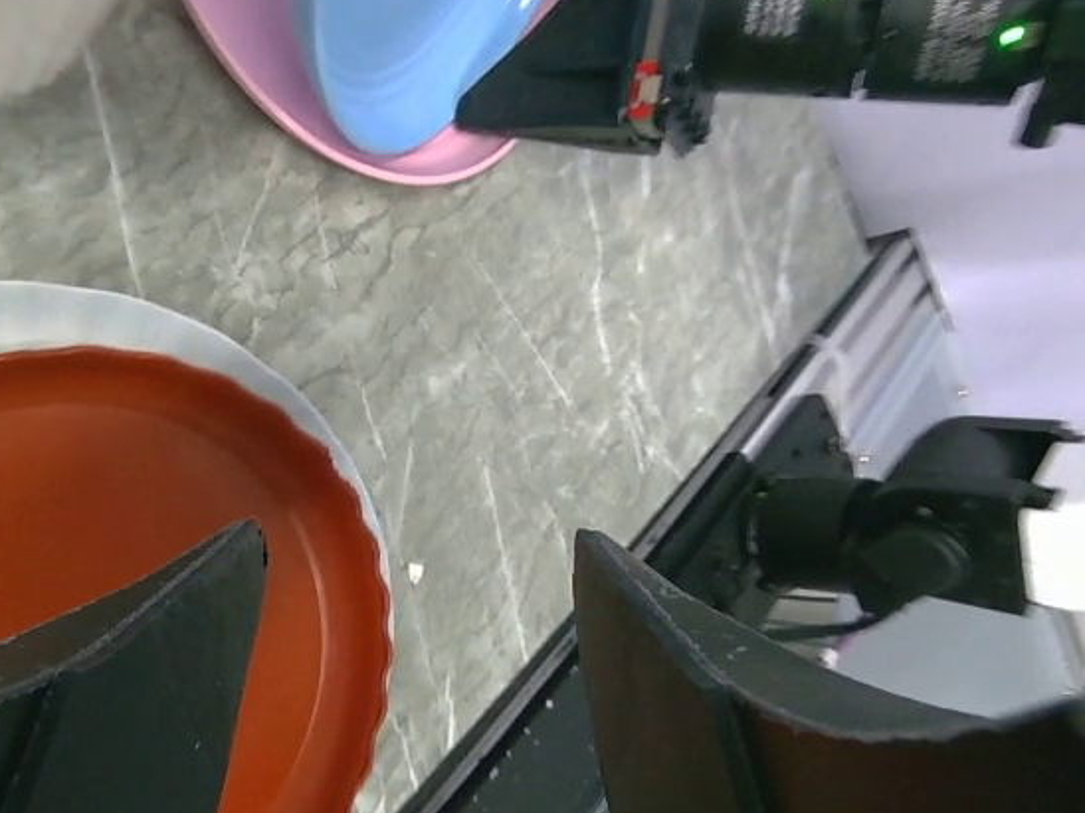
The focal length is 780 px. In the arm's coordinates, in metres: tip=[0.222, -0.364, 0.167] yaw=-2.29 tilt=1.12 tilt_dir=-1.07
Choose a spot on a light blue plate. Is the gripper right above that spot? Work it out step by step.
Light blue plate: pixel (396, 42)
Going straight down, the gripper lands at: (187, 543)
Offset right in the image ≈ 0.065 m
Offset up in the image ≈ 0.205 m
Image right, in the arm's axes = (cos(yaw), sin(yaw)) = (cos(-2.29), sin(-2.29)) = (-0.659, -0.752)
Image up, in the arm's axes = (-sin(yaw), cos(yaw)) = (0.752, -0.659)
Move = offset right * image right + offset up * image up = 0.065 * (-0.659, -0.752) + 0.205 * (0.752, -0.659) = (0.111, -0.184) m
Target = tip + move = (0.222, -0.364) + (0.111, -0.184) = (0.333, -0.548) m
Distance to move = sqrt(0.111^2 + (-0.184)^2) = 0.215 m
Lined up (within 0.02 m)? 0.215 >= 0.02, so no
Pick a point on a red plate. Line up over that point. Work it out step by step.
Red plate: pixel (0, 495)
Going straight down, the gripper lands at: (187, 543)
Offset right in the image ≈ -0.064 m
Offset up in the image ≈ 0.011 m
Image right, in the arm's axes = (cos(yaw), sin(yaw)) = (cos(-2.29), sin(-2.29)) = (-0.659, -0.752)
Image up, in the arm's axes = (-sin(yaw), cos(yaw)) = (0.752, -0.659)
Move = offset right * image right + offset up * image up = -0.064 * (-0.659, -0.752) + 0.011 * (0.752, -0.659) = (0.050, 0.041) m
Target = tip + move = (0.222, -0.364) + (0.050, 0.041) = (0.272, -0.323) m
Distance to move = sqrt(0.050^2 + 0.041^2) = 0.065 m
Lined up before moving (within 0.02 m)? 0.065 >= 0.02, so no
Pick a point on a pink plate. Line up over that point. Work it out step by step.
Pink plate: pixel (242, 10)
Going straight down, the gripper lands at: (187, 543)
Offset right in the image ≈ 0.005 m
Offset up in the image ≈ 0.200 m
Image right, in the arm's axes = (cos(yaw), sin(yaw)) = (cos(-2.29), sin(-2.29)) = (-0.659, -0.752)
Image up, in the arm's axes = (-sin(yaw), cos(yaw)) = (0.752, -0.659)
Move = offset right * image right + offset up * image up = 0.005 * (-0.659, -0.752) + 0.200 * (0.752, -0.659) = (0.147, -0.136) m
Target = tip + move = (0.222, -0.364) + (0.147, -0.136) = (0.369, -0.500) m
Distance to move = sqrt(0.147^2 + (-0.136)^2) = 0.200 m
Lined up before moving (within 0.02 m)? 0.200 >= 0.02, so no
